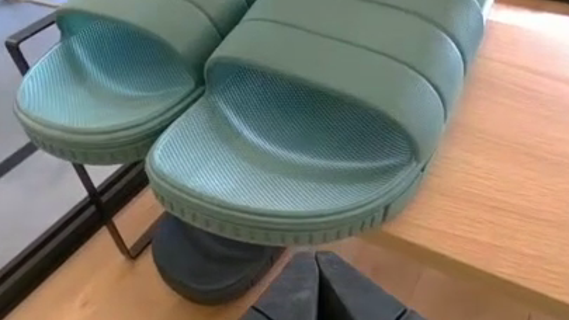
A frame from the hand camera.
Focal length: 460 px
What is the depth value of point 469,261? -> Around 0.172m
Depth check: which is nearer the camera, point 294,40 or point 321,301? -> Point 321,301
How far off is point 217,94 from whoever took this picture? -> Around 0.198m
From the camera's point of view, is point 330,289 or point 479,219 farther away? -> Point 479,219
Is the gap between the camera and point 337,271 smaller than 0.2m? Return a boolean. -> True
What is the true 3D distance from point 469,261 to point 330,289? -> Around 0.110m
